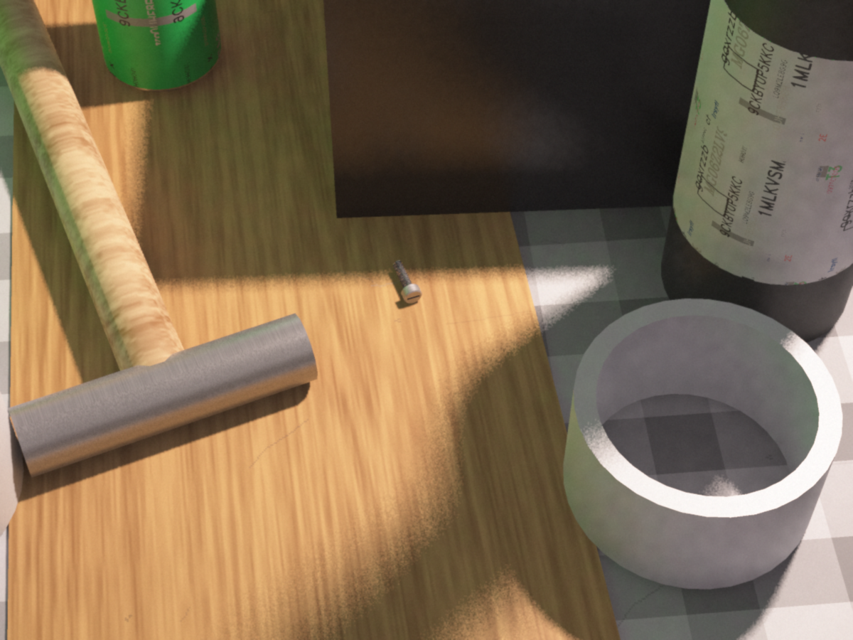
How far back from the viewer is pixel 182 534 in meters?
0.549

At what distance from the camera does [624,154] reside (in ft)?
2.044

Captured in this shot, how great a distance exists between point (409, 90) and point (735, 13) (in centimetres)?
14.0

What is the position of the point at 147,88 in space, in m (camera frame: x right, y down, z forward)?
(-0.124, -0.103, 0.684)

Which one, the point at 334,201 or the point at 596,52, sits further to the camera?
the point at 334,201

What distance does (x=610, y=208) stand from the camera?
648 mm

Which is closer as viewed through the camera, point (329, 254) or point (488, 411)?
point (488, 411)

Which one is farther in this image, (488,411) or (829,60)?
(488,411)

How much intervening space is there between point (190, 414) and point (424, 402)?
0.289ft

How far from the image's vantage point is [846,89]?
0.496 m

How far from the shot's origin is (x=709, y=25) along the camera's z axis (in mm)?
523

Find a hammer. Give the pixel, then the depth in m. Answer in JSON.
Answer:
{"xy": [122, 290], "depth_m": 0.586}

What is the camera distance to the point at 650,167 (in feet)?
2.066

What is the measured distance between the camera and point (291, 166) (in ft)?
2.173

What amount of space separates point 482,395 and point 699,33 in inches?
6.21

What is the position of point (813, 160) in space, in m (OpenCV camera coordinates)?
(0.131, -0.054, 0.521)

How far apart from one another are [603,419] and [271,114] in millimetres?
213

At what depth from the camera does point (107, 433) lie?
1.816ft
